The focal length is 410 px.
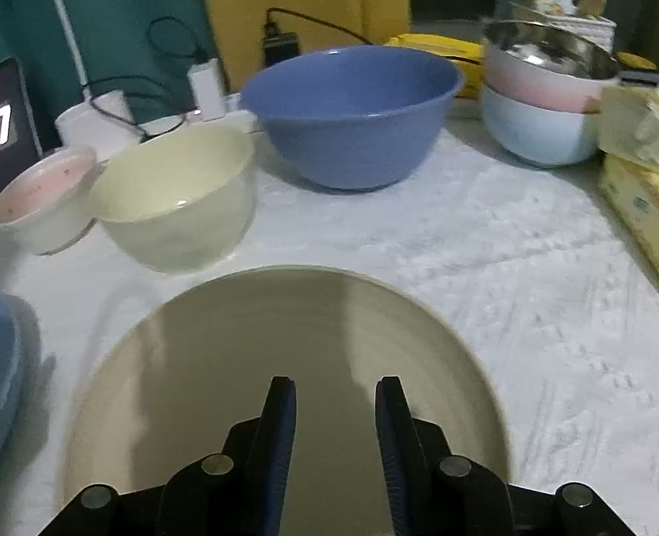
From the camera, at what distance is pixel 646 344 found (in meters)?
0.18

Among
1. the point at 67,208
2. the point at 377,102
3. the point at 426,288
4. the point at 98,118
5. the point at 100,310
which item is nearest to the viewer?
the point at 426,288

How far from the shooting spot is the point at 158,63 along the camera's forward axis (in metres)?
0.42

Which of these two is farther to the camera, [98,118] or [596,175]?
[98,118]

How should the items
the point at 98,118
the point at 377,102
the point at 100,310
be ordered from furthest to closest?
the point at 98,118 > the point at 377,102 > the point at 100,310

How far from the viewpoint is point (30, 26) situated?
13.17 inches

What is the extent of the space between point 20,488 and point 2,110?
17.56 inches

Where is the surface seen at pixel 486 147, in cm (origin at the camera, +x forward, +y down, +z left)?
(34.0, -10.9, -14.1)

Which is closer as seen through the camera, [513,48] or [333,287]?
[333,287]

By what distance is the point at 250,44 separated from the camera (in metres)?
0.41

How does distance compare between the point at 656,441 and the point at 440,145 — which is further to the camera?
the point at 440,145

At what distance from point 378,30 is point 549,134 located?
9.96 inches

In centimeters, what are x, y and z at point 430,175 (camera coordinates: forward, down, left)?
(31.7, -7.5, -8.1)

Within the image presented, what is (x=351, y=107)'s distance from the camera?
0.35 meters

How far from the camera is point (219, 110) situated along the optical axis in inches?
15.45

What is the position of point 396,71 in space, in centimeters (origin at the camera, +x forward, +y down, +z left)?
(32.3, -17.1, -5.7)

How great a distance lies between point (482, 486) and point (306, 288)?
0.15 metres

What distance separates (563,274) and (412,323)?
0.389 feet

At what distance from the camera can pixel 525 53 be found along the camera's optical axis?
287 millimetres

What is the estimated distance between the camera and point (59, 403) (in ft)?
0.67

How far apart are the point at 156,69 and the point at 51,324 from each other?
1.102ft

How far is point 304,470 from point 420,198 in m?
0.21

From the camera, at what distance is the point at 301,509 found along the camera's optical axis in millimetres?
154
